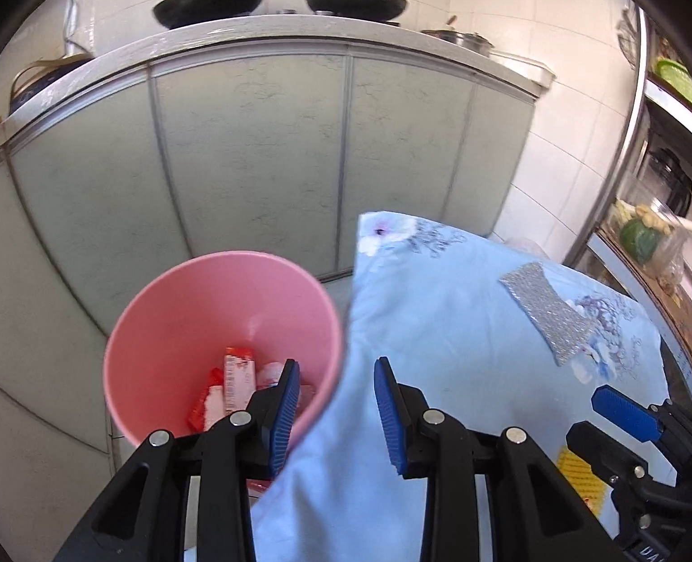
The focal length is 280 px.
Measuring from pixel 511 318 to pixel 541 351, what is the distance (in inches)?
1.95

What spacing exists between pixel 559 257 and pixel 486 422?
1001 mm

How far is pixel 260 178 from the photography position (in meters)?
0.566

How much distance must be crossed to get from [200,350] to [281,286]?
0.513 feet

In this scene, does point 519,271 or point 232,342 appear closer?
point 519,271

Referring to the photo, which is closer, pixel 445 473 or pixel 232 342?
pixel 445 473

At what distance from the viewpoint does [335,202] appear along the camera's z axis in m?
0.700

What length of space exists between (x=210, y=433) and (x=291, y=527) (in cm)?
11.1

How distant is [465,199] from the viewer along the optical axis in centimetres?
90.8

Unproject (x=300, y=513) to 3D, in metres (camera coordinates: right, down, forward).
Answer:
(-0.026, 0.139, 0.121)

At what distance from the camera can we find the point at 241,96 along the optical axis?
422mm

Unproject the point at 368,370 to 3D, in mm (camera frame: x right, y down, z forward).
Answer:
(17, 68, 205)

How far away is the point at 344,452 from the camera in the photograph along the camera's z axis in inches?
6.25

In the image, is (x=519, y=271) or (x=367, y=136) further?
(x=367, y=136)

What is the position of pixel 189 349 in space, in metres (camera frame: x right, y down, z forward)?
(-0.200, 0.086, 0.306)

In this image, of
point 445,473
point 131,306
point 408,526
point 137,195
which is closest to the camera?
point 445,473

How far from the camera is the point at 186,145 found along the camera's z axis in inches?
17.11

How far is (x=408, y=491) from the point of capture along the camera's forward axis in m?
0.143

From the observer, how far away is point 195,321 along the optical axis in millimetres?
302

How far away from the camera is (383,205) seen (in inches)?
30.61

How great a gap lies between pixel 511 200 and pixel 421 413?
1201 millimetres

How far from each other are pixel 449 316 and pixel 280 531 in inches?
9.06

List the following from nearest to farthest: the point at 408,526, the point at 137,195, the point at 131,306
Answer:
the point at 408,526
the point at 131,306
the point at 137,195
